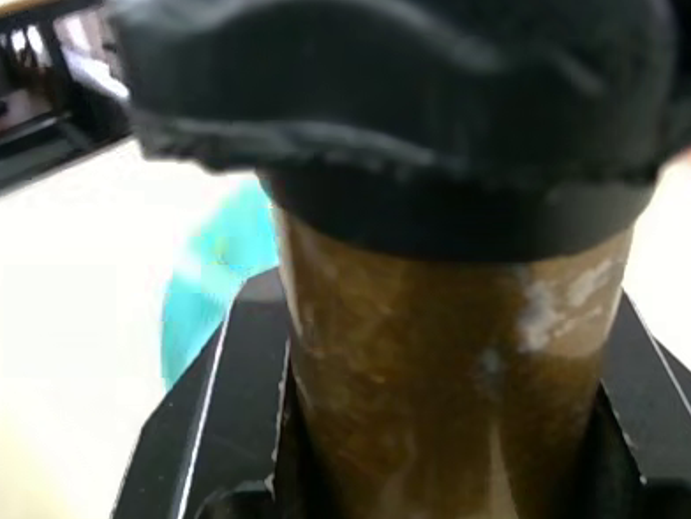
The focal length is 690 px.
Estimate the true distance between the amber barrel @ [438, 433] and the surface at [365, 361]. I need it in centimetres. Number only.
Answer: 0.9
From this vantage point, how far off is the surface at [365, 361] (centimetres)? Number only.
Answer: 5.4
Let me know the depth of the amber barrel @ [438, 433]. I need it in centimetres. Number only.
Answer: 5.6
